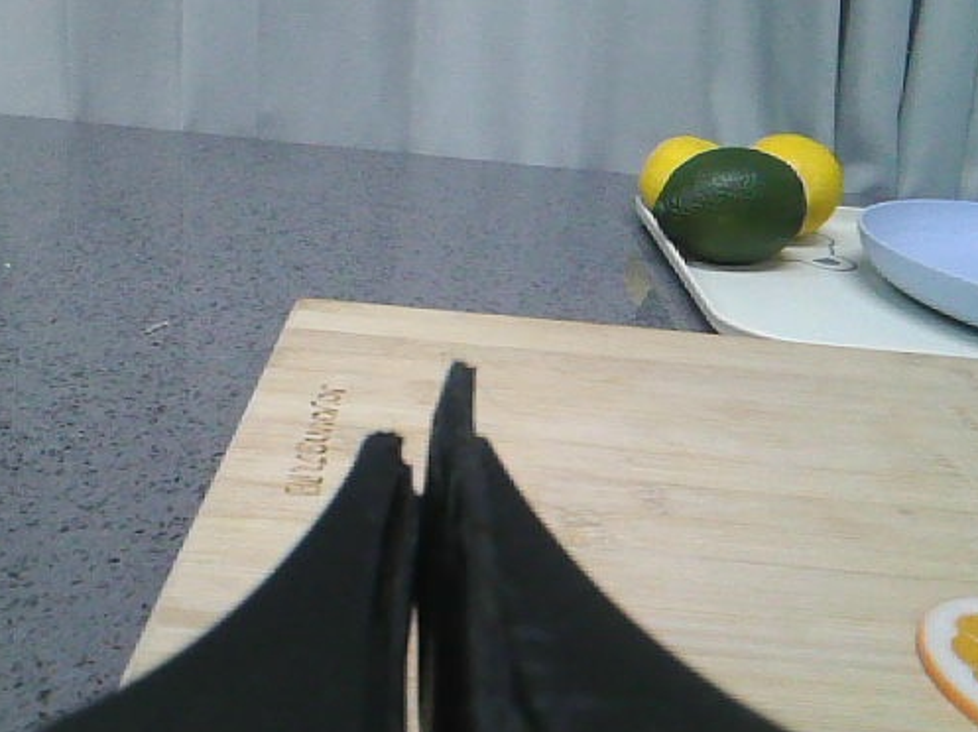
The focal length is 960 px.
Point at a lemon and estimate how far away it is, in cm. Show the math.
Location: (809, 156)
Edge pixels: (786, 134), (830, 216)
Apparent size = sqrt((830 - 786)^2 + (216 - 134)^2) = 93 px
Physical size: about 5.9 cm
Distance from the camera = focal length * physical size / apparent size = 960 * 5.9 / 93 = 60.9 cm
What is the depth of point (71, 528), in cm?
27.3
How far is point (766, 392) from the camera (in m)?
0.364
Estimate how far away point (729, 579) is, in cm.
25.1
